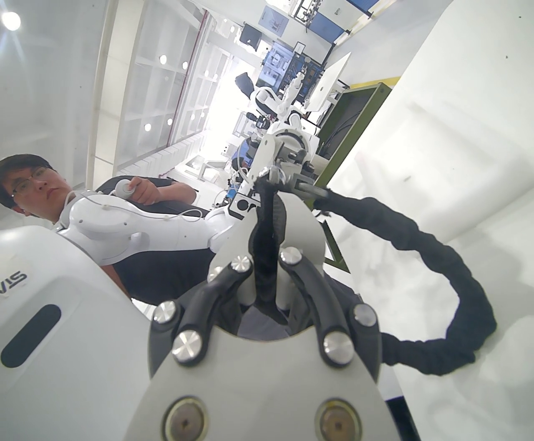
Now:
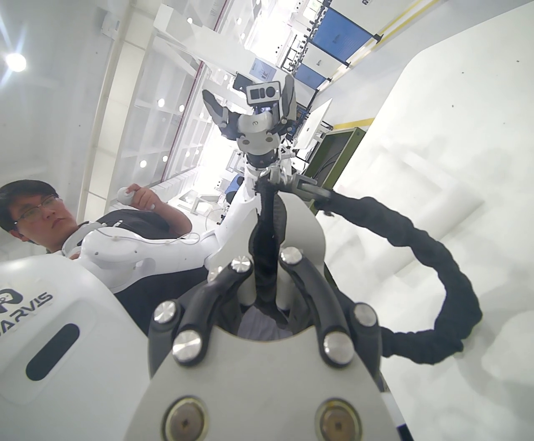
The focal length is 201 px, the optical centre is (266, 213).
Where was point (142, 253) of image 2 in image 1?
[135, 226]
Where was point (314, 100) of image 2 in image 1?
[330, 55]
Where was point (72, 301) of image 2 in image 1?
[51, 280]
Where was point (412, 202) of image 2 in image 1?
[450, 174]
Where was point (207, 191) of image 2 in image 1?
[214, 157]
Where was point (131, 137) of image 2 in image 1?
[134, 99]
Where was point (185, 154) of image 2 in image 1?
[191, 117]
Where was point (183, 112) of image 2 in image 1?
[187, 70]
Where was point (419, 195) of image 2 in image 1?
[460, 166]
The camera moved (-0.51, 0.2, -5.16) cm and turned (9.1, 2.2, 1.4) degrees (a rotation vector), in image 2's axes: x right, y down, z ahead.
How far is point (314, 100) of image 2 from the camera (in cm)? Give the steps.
Same point in image 1: (330, 55)
Lens distortion: too large to triangulate
Depth ≈ 542.8 cm
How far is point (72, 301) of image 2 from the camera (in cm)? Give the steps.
Same point in image 1: (51, 280)
Lens distortion: too large to triangulate
Depth ≈ 23.8 cm
